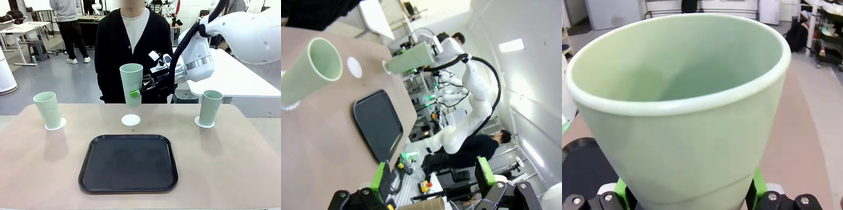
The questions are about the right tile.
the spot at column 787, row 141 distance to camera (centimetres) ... 43
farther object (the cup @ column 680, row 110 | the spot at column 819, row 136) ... spot at column 819, row 136
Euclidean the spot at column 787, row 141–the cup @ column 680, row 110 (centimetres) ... 43
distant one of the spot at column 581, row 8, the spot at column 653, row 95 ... spot at column 581, row 8
